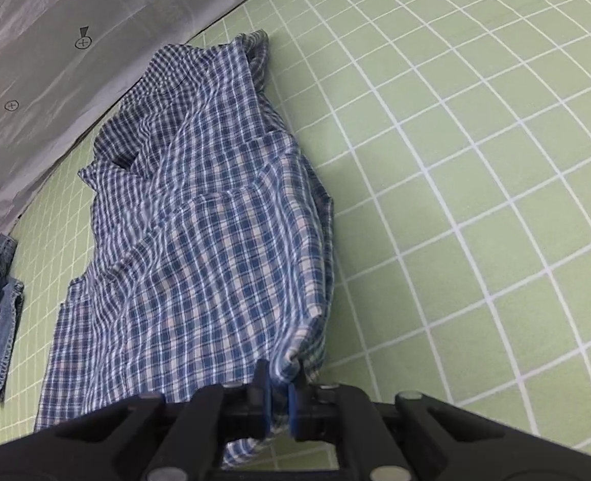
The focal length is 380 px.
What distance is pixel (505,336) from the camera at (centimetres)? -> 17.2 cm
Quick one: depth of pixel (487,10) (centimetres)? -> 25.9 cm
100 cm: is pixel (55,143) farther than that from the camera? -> No
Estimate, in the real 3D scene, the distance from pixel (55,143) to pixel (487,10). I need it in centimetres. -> 73.4 cm
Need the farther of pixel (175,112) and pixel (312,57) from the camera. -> Pixel (175,112)
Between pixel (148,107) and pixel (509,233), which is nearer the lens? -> Pixel (509,233)
